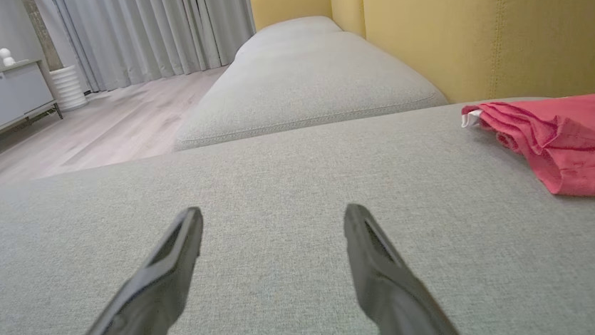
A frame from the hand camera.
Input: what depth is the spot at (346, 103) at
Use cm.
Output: 68.1
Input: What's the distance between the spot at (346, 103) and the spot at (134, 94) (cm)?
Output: 307.5
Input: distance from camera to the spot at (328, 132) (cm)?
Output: 46.4
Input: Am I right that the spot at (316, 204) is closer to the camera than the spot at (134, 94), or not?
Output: yes
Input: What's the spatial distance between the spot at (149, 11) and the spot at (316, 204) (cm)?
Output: 391.1
